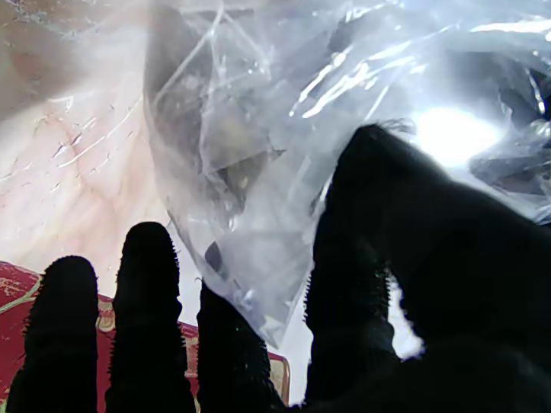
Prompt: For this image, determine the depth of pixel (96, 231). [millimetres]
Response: 375 mm

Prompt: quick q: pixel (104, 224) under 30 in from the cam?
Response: yes

